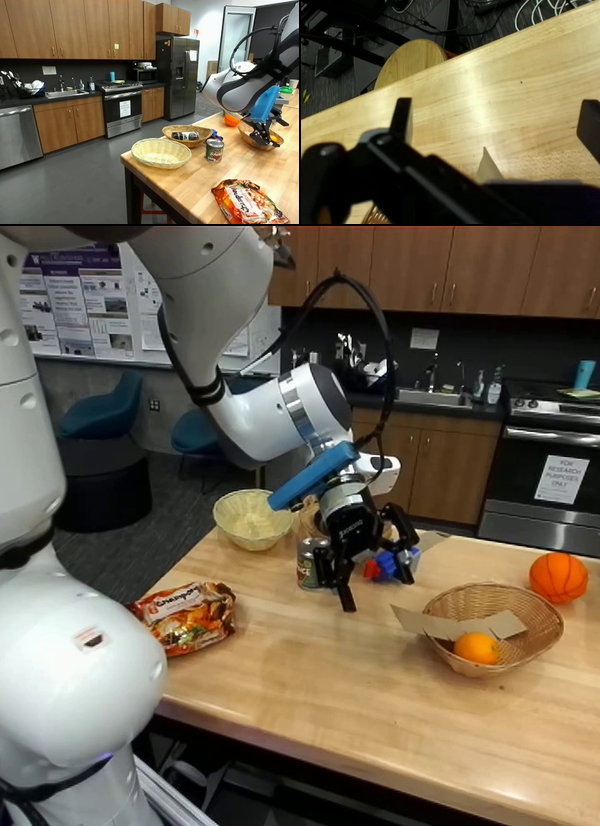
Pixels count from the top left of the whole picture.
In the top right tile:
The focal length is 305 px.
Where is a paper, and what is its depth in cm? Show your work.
Pixel: (489, 170)
Endpoints: (476, 173), (494, 162)
Apparent span = √((494 − 476)² + (173 − 162)²) = 21 px
True span ≈ 1.5 cm
Distance from the camera = focal length × true span ÷ apparent span = 305 × 1.5 ÷ 21 = 21.8 cm
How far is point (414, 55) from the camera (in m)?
0.915
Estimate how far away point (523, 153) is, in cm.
28.4
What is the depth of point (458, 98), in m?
0.356
